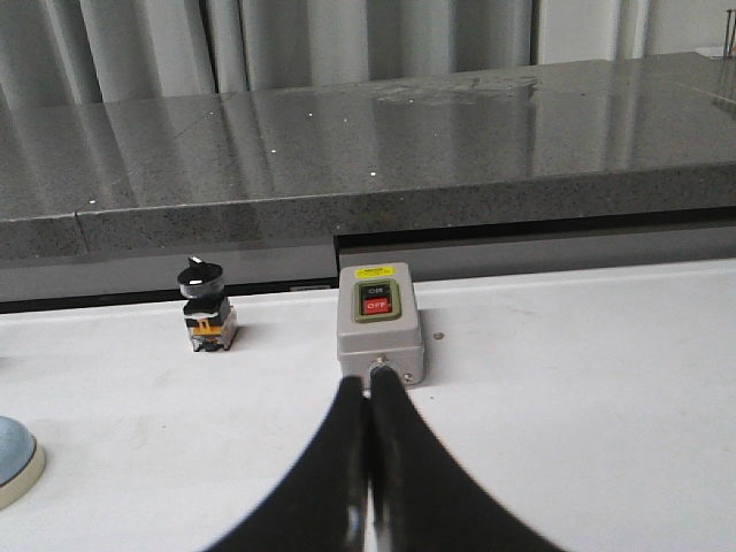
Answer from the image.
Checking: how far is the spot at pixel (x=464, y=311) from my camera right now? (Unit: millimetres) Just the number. 484
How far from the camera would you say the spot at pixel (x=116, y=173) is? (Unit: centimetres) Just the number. 61.0
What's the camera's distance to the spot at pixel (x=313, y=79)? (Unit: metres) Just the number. 1.137
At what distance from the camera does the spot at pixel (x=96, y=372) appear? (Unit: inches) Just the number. 17.7
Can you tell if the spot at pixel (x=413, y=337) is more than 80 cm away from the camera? no
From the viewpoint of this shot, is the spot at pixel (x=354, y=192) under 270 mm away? no
